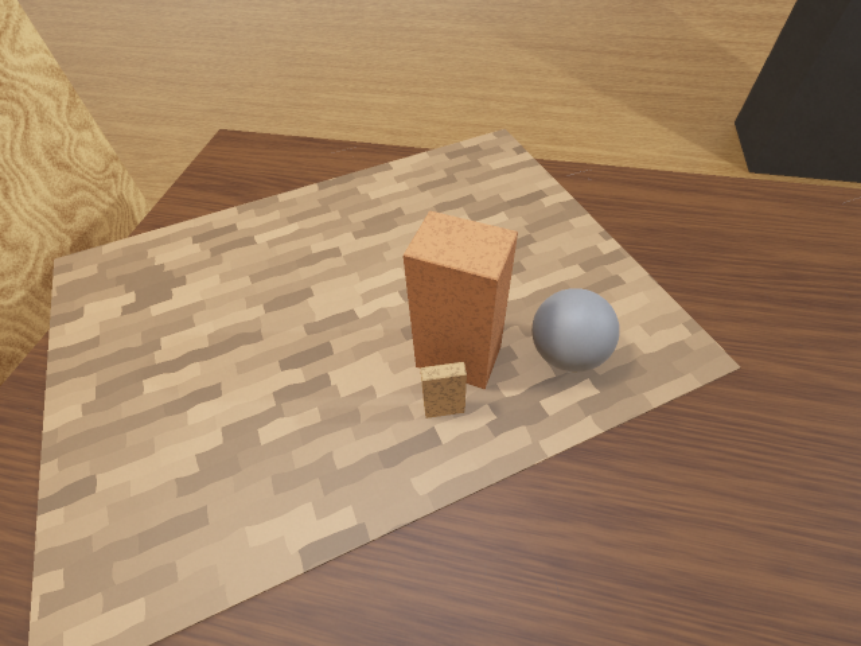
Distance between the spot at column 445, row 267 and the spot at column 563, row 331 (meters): 0.098
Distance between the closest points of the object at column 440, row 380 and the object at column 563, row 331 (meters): 0.057
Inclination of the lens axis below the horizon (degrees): 53
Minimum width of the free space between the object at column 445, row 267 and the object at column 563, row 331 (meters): 0.019
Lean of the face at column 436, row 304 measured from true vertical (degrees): 0
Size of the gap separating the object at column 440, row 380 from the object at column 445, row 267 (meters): 0.013
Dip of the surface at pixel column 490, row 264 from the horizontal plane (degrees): 0
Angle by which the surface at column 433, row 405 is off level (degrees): 90
